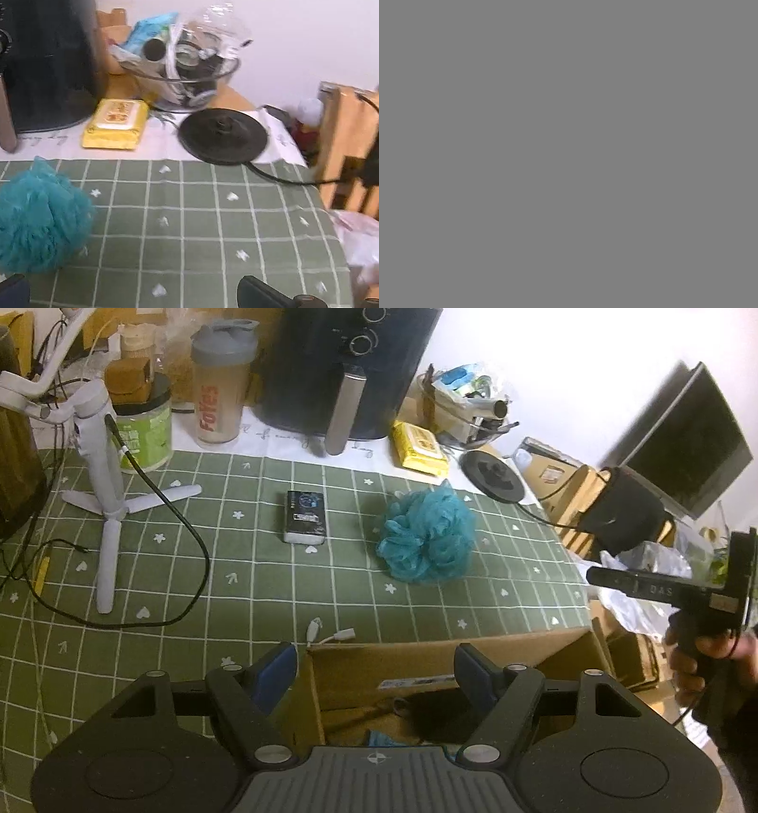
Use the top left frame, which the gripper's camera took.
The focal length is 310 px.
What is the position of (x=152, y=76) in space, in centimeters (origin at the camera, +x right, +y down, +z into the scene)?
(-5.7, -12.6, 51.1)

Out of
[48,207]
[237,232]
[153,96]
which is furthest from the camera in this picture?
[153,96]

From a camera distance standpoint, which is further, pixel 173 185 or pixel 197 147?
pixel 197 147

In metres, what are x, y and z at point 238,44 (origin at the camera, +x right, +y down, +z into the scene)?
(0.101, -0.216, 0.599)

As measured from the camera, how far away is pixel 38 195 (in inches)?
11.89

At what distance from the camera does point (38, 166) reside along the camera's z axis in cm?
32.5

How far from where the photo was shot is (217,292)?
333mm

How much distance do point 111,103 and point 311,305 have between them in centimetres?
52.9

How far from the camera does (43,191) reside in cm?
30.6

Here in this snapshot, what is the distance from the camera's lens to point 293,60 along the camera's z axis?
83.7 centimetres

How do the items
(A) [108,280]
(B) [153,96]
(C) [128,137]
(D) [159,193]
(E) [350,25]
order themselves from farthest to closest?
(E) [350,25] > (B) [153,96] > (C) [128,137] > (D) [159,193] > (A) [108,280]

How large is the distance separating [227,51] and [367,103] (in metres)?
0.259

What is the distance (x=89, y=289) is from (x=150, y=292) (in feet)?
0.230

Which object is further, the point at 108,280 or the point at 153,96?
the point at 153,96

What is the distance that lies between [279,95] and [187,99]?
44.0 cm

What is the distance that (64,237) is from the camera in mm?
308

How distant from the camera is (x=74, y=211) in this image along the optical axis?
31.9 centimetres

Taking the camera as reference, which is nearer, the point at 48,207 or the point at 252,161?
the point at 48,207

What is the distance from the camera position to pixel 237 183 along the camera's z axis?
1.547ft

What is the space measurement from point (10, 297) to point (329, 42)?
91.7 cm

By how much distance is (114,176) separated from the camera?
18.50 inches

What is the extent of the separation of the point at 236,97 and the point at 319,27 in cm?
35.5

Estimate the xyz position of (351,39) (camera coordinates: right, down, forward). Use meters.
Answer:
(0.466, -0.335, 0.783)
